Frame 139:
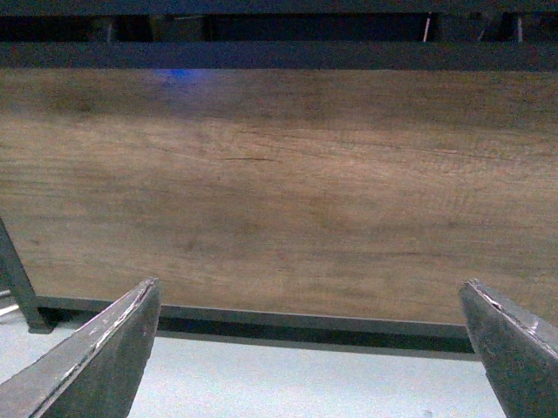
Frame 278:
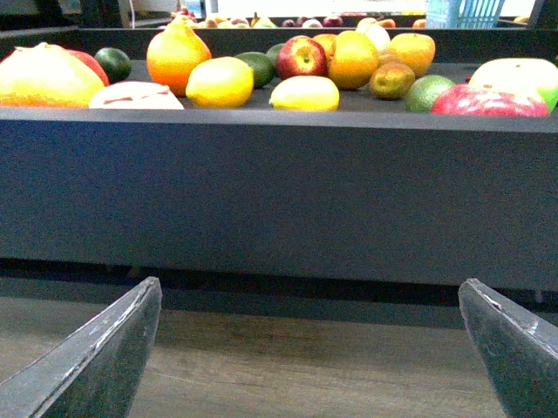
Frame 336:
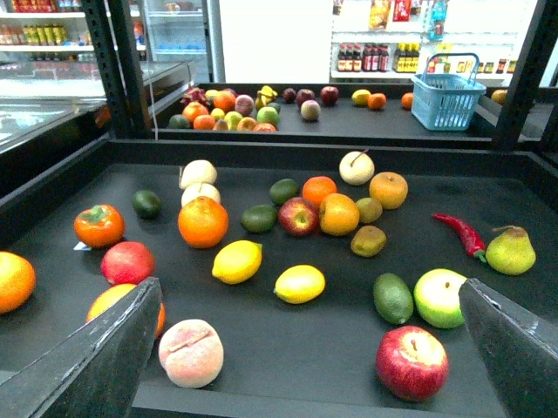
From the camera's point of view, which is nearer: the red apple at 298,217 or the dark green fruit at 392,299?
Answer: The dark green fruit.
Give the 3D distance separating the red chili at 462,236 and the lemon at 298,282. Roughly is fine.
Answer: 0.40 meters.
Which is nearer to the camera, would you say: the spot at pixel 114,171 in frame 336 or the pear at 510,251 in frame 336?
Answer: The pear at 510,251 in frame 336.
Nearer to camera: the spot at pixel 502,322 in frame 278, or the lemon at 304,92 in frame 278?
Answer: The spot at pixel 502,322 in frame 278.
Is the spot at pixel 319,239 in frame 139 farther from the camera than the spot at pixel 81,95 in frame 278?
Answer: Yes.
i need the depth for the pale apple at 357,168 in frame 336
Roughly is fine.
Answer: 0.95 meters.
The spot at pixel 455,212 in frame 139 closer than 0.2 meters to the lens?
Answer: No.
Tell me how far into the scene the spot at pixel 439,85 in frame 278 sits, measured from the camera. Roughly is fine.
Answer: 0.39 meters.
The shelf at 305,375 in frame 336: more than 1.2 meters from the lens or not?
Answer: No.
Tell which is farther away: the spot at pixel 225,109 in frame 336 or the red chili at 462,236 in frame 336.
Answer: The spot at pixel 225,109 in frame 336.
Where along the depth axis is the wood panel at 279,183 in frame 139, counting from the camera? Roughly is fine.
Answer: 0.48 meters.
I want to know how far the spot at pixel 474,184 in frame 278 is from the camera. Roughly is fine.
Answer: 0.20 meters.
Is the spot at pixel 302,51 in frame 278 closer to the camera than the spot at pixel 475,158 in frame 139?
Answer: No.
